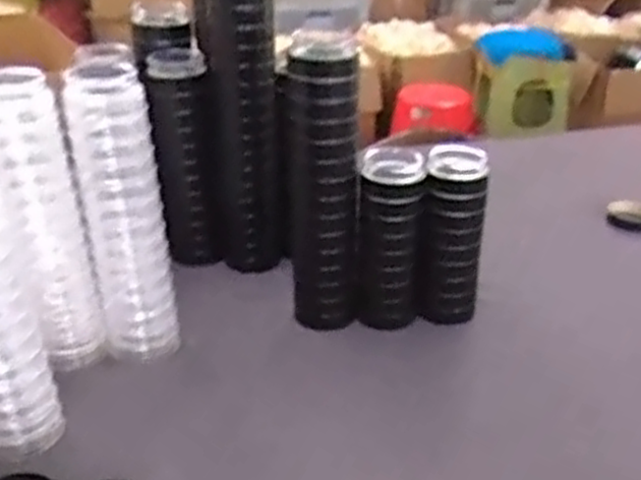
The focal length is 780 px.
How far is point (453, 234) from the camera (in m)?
0.81
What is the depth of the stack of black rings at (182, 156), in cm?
90.7
